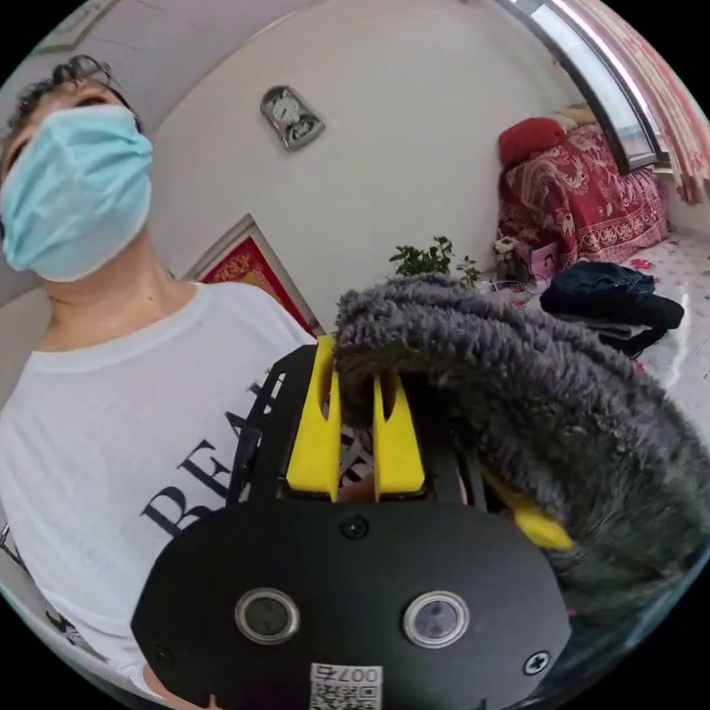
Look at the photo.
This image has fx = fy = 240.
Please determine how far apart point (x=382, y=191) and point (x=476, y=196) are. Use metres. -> 0.61
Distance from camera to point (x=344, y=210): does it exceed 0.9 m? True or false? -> True.
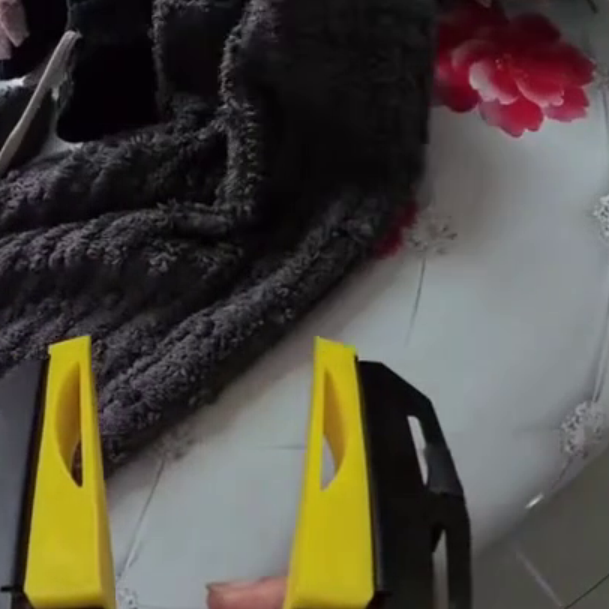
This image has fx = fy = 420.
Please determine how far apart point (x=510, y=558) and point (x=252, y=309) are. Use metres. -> 0.20
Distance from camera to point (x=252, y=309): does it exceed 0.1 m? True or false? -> True.
